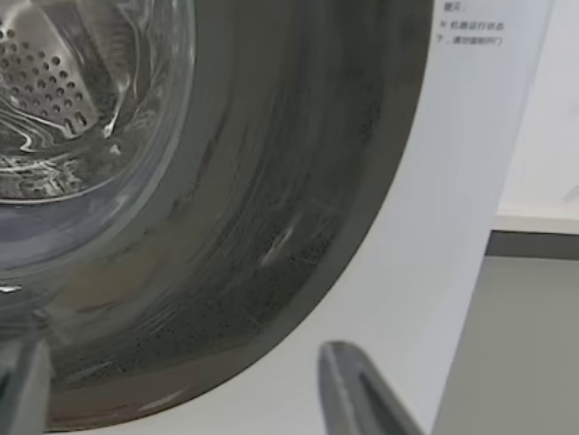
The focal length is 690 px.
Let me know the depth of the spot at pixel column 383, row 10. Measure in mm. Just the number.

297

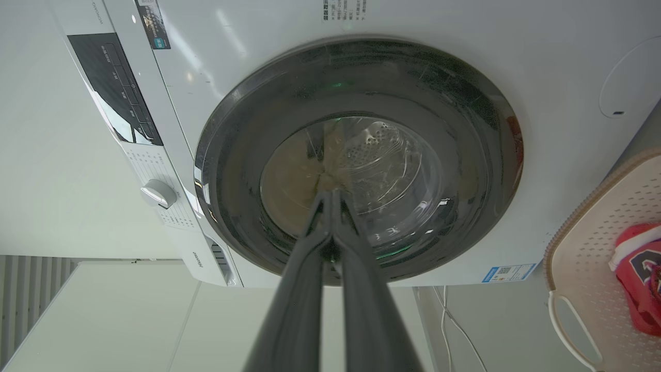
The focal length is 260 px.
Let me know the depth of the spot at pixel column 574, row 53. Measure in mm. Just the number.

319

